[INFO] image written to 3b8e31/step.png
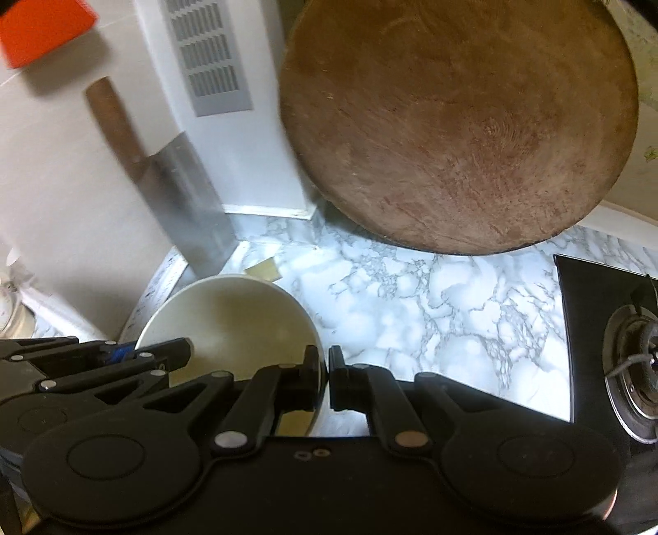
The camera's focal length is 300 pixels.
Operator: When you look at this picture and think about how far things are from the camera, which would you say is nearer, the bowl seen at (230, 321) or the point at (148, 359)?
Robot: point at (148, 359)
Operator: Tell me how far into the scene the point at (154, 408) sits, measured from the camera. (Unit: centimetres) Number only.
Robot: 7
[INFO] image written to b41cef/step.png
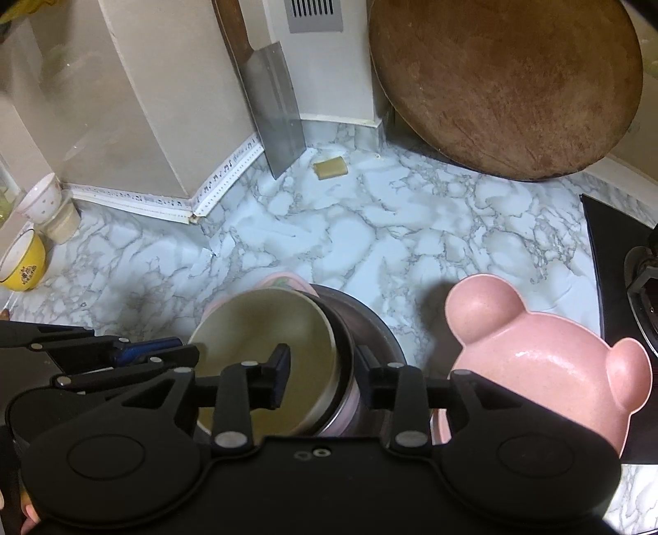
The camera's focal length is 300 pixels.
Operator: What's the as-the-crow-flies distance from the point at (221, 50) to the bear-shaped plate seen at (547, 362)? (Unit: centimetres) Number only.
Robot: 46
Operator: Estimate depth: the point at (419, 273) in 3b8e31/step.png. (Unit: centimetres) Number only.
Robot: 36
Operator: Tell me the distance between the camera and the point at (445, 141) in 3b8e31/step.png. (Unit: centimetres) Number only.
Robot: 25
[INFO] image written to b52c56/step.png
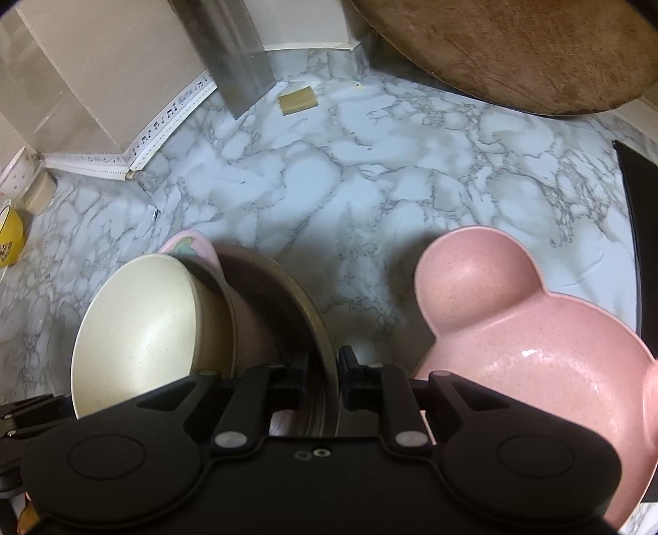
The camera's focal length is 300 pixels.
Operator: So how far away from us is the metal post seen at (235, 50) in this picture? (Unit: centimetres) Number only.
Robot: 28
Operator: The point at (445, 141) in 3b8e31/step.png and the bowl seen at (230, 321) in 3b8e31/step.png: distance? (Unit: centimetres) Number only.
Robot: 24
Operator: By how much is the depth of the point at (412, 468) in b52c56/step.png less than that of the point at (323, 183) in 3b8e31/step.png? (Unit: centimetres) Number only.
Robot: 27
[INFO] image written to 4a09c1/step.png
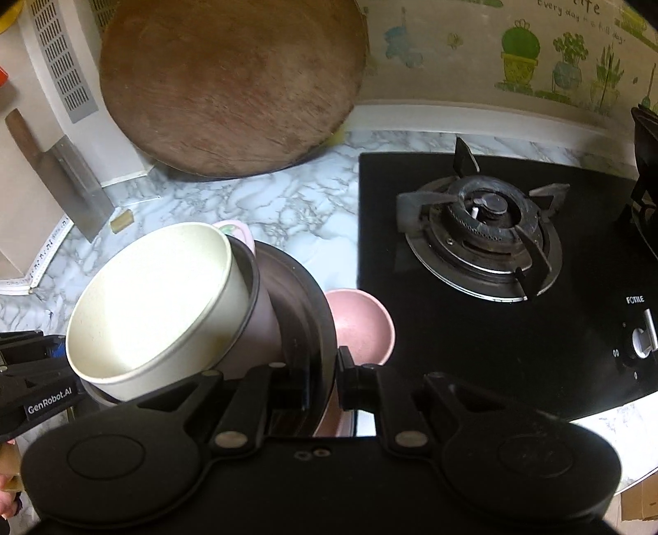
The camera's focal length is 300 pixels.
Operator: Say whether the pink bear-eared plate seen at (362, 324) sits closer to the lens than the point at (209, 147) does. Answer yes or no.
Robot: yes
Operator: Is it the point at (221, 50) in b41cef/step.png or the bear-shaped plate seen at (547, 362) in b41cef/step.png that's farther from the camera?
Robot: point at (221, 50) in b41cef/step.png
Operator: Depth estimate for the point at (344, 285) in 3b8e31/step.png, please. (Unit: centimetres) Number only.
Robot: 37
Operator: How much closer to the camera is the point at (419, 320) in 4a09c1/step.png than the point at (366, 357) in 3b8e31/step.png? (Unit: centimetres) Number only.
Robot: 5
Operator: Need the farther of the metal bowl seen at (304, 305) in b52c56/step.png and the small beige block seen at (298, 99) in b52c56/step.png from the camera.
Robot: small beige block
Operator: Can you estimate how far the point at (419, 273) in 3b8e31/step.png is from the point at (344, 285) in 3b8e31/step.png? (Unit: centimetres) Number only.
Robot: 9
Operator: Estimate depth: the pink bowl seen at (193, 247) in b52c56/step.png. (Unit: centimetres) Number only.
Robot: 15
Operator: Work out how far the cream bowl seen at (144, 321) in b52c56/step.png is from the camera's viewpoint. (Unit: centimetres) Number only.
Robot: 15
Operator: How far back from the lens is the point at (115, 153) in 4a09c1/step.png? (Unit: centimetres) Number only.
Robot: 40
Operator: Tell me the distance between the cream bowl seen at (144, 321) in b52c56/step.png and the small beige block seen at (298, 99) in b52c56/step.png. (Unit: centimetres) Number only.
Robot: 29
